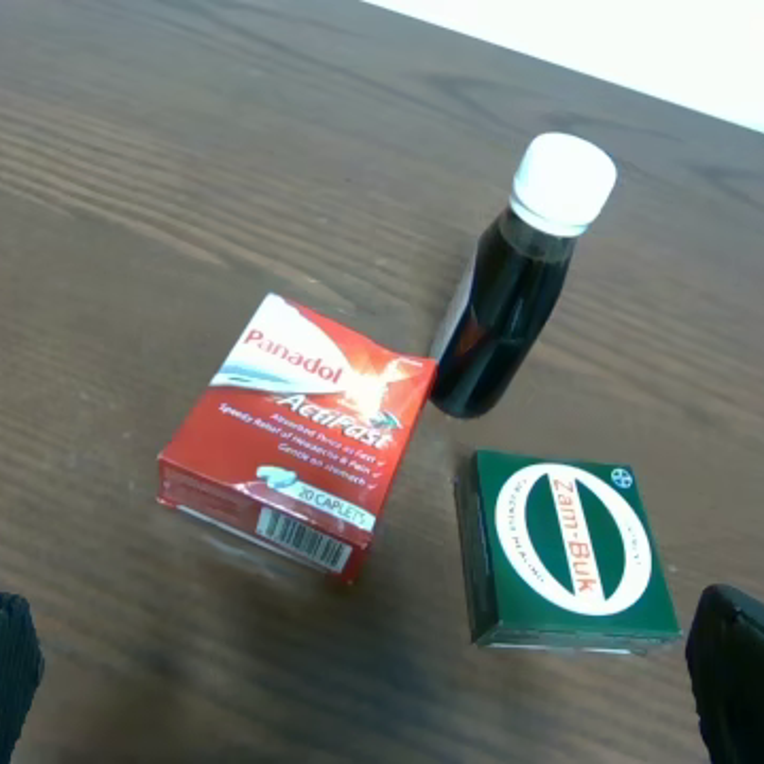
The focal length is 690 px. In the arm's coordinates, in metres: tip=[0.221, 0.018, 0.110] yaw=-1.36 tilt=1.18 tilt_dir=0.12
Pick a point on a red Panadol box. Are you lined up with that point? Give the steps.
Red Panadol box: pixel (296, 436)
Spot straight below the gripper: below the picture
Error right in the picture: about 0.004 m
Error up in the picture: about 0.100 m
Picture right, in the arm's axes = (cos(yaw), sin(yaw)) = (cos(-1.36), sin(-1.36)) = (0.209, -0.978)
Picture up, in the arm's axes = (-sin(yaw), cos(yaw)) = (0.978, 0.209)
Move = error right * picture right + error up * picture up = 0.004 * (0.209, -0.978) + 0.100 * (0.978, 0.209) = (0.099, 0.017) m
New position = tip + move = (0.221, 0.018) + (0.099, 0.017) = (0.320, 0.035) m
Distance to move = sqrt(0.099^2 + 0.017^2) = 0.100 m
Lined up (within 0.02 m)? 0.100 >= 0.02, so no
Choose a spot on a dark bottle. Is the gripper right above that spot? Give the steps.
Dark bottle: pixel (512, 298)
Spot straight below the gripper: below the picture
Error right in the picture: about 0.072 m
Error up in the picture: about 0.145 m
Picture right, in the arm's axes = (cos(yaw), sin(yaw)) = (cos(-1.36), sin(-1.36)) = (0.209, -0.978)
Picture up, in the arm's axes = (-sin(yaw), cos(yaw)) = (0.978, 0.209)
Move = error right * picture right + error up * picture up = 0.072 * (0.209, -0.978) + 0.145 * (0.978, 0.209) = (0.157, -0.040) m
New position = tip + move = (0.221, 0.018) + (0.157, -0.040) = (0.378, -0.022) m
Distance to move = sqrt(0.157^2 + (-0.040)^2) = 0.162 m
Lined up (within 0.02 m)? 0.162 >= 0.02, so no
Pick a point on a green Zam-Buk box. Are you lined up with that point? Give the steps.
Green Zam-Buk box: pixel (569, 552)
Spot straight below the gripper: below the picture
Error right in the picture: about 0.098 m
Error up in the picture: about 0.071 m
Picture right, in the arm's axes = (cos(yaw), sin(yaw)) = (cos(-1.36), sin(-1.36)) = (0.209, -0.978)
Picture up, in the arm's axes = (-sin(yaw), cos(yaw)) = (0.978, 0.209)
Move = error right * picture right + error up * picture up = 0.098 * (0.209, -0.978) + 0.071 * (0.978, 0.209) = (0.090, -0.081) m
New position = tip + move = (0.221, 0.018) + (0.090, -0.081) = (0.311, -0.063) m
Distance to move = sqrt(0.090^2 + (-0.081)^2) = 0.121 m
Lined up (within 0.02 m)? 0.121 >= 0.02, so no
